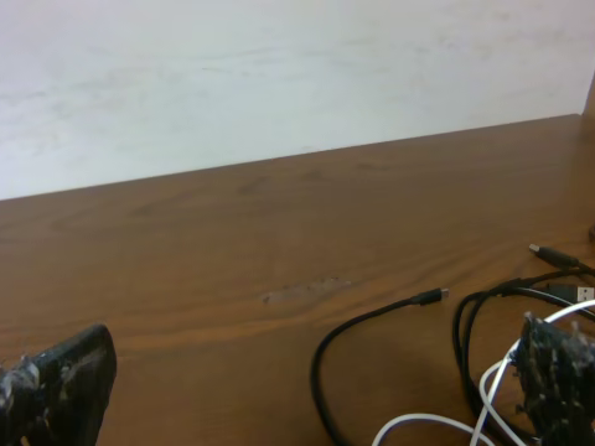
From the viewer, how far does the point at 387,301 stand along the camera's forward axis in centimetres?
34.2

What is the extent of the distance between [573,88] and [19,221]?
84.8 centimetres

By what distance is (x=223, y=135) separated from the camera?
1.923 feet

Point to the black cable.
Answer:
(315,378)

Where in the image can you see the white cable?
(429,419)

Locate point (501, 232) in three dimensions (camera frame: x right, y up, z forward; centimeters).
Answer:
(21.0, -1.0, 40.6)

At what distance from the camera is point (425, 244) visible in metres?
0.402

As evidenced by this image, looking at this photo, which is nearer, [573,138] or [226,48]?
[226,48]

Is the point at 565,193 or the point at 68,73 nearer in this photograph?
the point at 565,193

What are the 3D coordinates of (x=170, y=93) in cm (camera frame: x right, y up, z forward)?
(-17.1, 17.5, 54.4)

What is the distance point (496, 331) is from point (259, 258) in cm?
22.5

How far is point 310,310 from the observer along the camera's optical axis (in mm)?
343

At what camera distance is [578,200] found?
441 millimetres

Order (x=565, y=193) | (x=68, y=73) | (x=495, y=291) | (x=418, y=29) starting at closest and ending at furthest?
(x=495, y=291)
(x=565, y=193)
(x=68, y=73)
(x=418, y=29)

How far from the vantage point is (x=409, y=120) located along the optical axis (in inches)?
24.42

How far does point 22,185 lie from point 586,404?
2.233 ft

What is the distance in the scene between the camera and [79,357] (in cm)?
8.3

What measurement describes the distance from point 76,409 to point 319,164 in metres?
0.529

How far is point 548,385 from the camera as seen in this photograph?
0.270 ft
